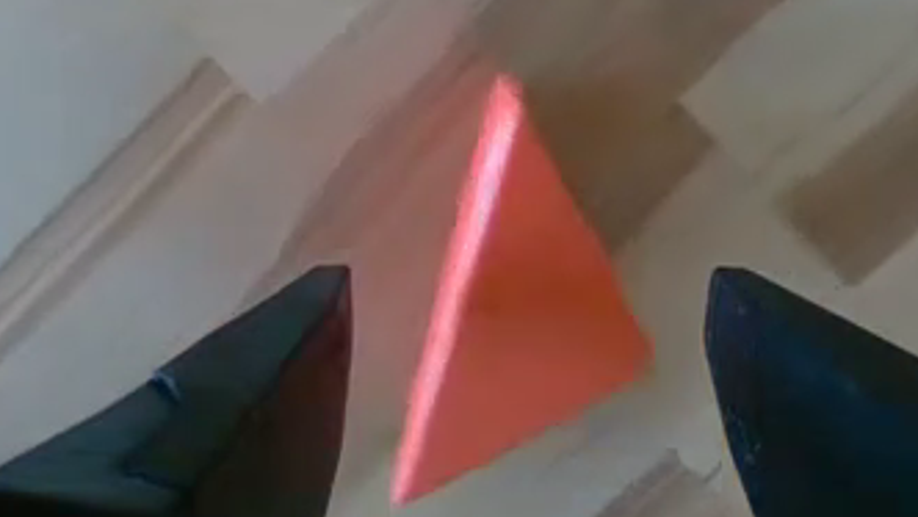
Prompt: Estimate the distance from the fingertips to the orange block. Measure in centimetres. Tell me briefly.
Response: Estimated at 1.4 cm.

